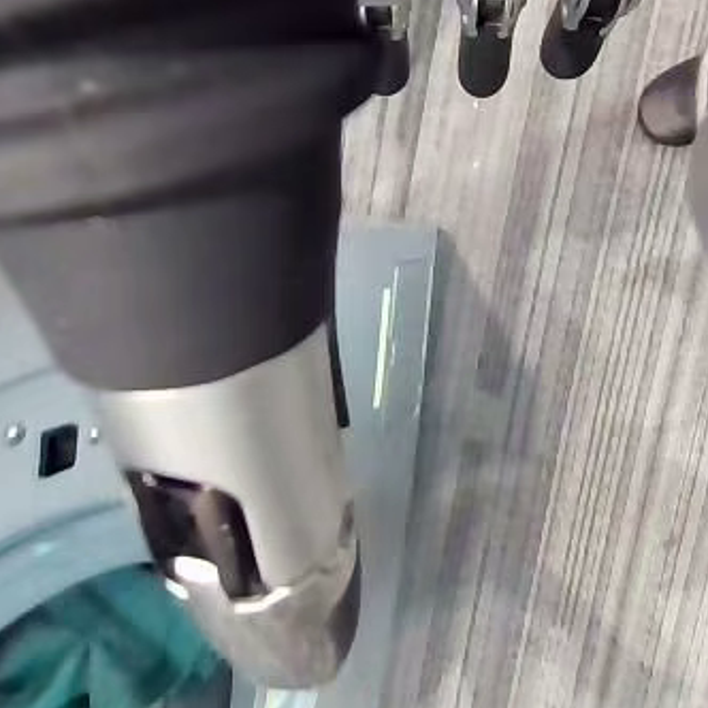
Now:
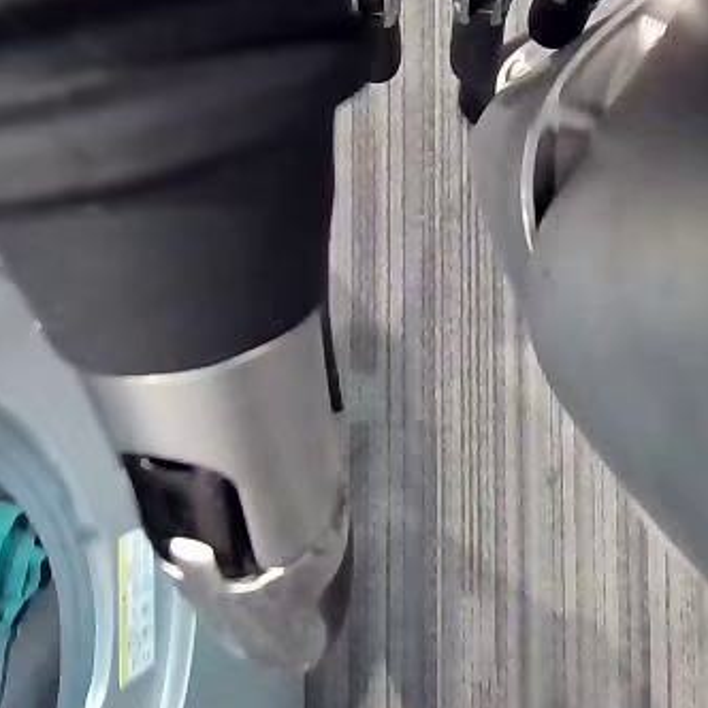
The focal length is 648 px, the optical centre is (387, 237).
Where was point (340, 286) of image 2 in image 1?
[477, 303]
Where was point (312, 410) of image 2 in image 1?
on the gripper
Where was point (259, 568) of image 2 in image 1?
on the gripper
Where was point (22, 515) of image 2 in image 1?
hidden
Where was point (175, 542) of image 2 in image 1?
on the gripper
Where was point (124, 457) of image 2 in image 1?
on the gripper
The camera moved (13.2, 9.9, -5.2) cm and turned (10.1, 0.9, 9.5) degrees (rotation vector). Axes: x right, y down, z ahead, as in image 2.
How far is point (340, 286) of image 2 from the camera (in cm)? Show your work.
Same point in image 1: (477, 303)
Lens distortion: small
Corrected for the turn = (477, 303) rotated by (-10.1, -0.9, -9.5) degrees = (489, 405)
Shift in x = 489 - 340 = 149 px
Pixels from centre = 489 - 387 = 102 px
Depth = (focal length * move right - pixels from centre * move ahead) / shift = (648 * 13.2 - 102 * (-5.2)) / 149 = (8553.6 - (-530.4)) / 149 = 9084 / 149 = 61.0 cm
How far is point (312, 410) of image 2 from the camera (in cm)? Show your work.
Same point in image 1: it moves with the camera, so can't triangulate
Depth ~ 6.6 cm
